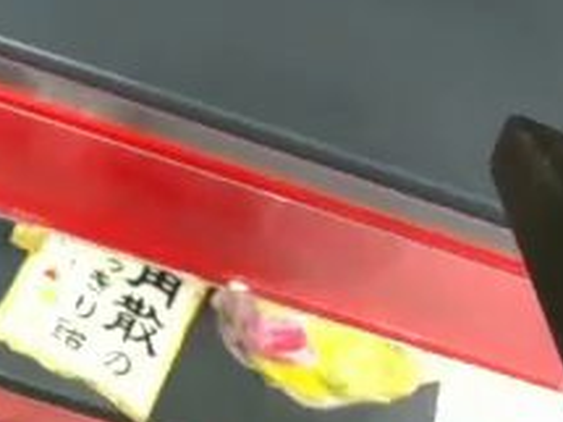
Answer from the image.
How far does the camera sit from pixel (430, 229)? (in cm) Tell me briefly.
The depth is 22.7 centimeters.
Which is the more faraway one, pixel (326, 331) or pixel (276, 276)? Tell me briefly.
Pixel (326, 331), by depth.
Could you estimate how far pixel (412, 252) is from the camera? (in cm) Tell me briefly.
Roughly 23.0 centimeters.
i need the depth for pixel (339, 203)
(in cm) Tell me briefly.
About 22.1 centimeters.
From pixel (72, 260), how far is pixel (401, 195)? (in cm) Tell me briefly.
Somewhere around 41.5 centimeters.
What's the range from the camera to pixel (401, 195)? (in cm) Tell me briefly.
That's 22.4 centimeters.
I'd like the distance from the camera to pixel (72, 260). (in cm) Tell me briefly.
The depth is 59.6 centimeters.
